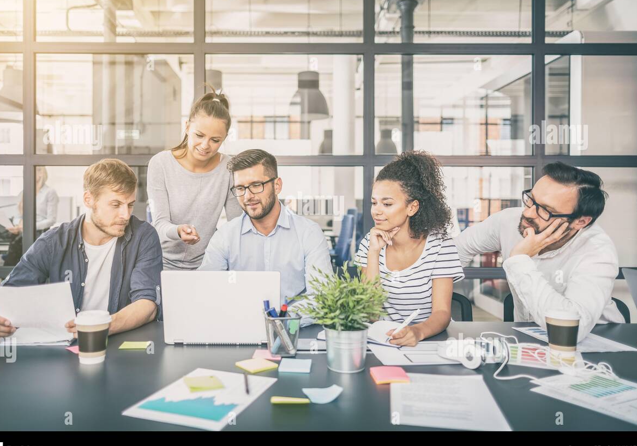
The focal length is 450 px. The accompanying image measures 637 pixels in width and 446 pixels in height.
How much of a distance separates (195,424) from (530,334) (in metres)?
1.28

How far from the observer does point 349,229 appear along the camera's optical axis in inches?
208

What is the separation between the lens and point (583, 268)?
6.21 feet

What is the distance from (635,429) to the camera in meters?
0.94

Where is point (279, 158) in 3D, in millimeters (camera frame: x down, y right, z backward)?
(-466, -284, -3311)

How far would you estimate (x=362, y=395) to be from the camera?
1.10 m

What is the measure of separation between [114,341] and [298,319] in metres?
0.68

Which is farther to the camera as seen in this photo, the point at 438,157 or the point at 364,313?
the point at 438,157

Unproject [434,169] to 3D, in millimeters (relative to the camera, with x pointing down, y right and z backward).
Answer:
(-271, 594, -2322)

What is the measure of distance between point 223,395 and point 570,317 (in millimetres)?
1020

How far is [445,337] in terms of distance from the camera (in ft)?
5.39

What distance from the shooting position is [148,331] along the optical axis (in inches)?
66.6

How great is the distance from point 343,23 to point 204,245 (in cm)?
462

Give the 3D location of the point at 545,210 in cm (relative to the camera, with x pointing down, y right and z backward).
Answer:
(-6, 111, -223)

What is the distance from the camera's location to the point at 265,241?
236cm

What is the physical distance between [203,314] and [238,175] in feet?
3.22

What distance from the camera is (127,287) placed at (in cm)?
206

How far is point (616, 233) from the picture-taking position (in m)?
3.73

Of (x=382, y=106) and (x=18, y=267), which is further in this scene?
(x=382, y=106)

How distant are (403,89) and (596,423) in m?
3.37

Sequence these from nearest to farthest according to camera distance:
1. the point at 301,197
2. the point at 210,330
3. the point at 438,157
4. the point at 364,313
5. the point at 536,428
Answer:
the point at 536,428, the point at 364,313, the point at 210,330, the point at 438,157, the point at 301,197

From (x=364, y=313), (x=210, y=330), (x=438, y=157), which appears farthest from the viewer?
(x=438, y=157)

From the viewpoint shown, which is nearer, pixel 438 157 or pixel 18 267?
pixel 18 267
